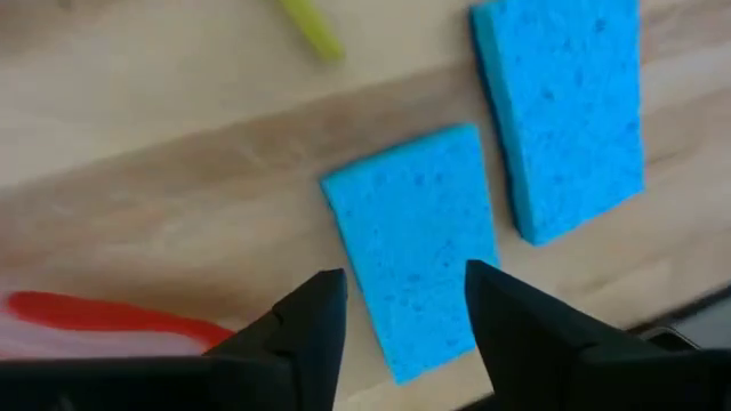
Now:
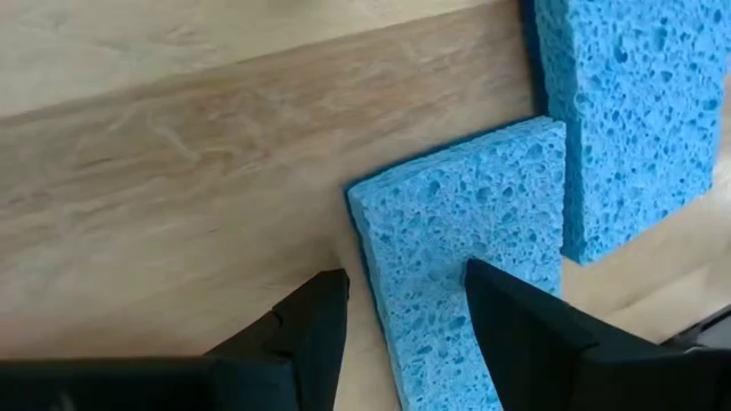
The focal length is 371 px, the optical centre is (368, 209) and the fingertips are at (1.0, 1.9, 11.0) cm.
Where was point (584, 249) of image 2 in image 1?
[535, 234]
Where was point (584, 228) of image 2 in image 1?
[529, 216]
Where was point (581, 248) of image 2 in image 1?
[533, 233]
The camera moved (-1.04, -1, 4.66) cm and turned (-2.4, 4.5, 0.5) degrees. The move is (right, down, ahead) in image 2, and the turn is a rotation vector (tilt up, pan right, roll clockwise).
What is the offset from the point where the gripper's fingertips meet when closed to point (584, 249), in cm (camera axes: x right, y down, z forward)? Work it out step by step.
In image 1: (535, 234)
Lens distortion: small
With the camera's turn undone = (535, 234) rotated by (2.4, -4.5, -0.5) degrees = (501, 217)
Parallax in x = 501 - 584 = -83 px
Pixels from centre = 501 - 368 = 133 px
Depth = (focal length · move right - pixels from centre · move ahead) / parallax = (371 · (-1.04) - 133 · 4.66) / (-83) = (-385.84 - 619.78) / (-83) = -1005.62 / (-83) = 12.1 cm
Right of the camera = (x - centre x) · depth / focal length = (584 - 368) · 12.1 / 371 = 7.0 cm
Down from the camera = (y - centre y) · depth / focal length = (249 - 209) · 12.1 / 371 = 1.3 cm
From the fingertips = (right, down, depth) - fingertips = (7.0, 1.3, 12.1) - (1.0, 1.9, 11.0) = (6.0, -0.6, 1.1) cm
If I closed now, would that point be between the fingertips? no
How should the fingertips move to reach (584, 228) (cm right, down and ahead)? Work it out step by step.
In image 1: (529, 216)
Lens distortion: small
With the camera's turn undone = (529, 216) rotated by (2.4, -4.5, -0.5) degrees = (495, 199)
Parallax in x = 495 - 584 = -89 px
Pixels from centre = 495 - 368 = 127 px
Depth = (focal length · move right - pixels from centre · move ahead) / parallax = (371 · (-1.04) - 127 · 4.66) / (-89) = (-385.84 - 591.82) / (-89) = -977.66 / (-89) = 11.0 cm
Right of the camera = (x - centre x) · depth / focal length = (584 - 368) · 11.0 / 371 = 6.4 cm
Down from the camera = (y - centre y) · depth / focal length = (228 - 209) · 11.0 / 371 = 0.6 cm
From the fingertips = (right, down, depth) - fingertips = (6.4, 0.6, 11.0) - (1.0, 1.9, 11.0) = (5.4, -1.3, 0.0) cm
If I closed now, would that point be between the fingertips? no
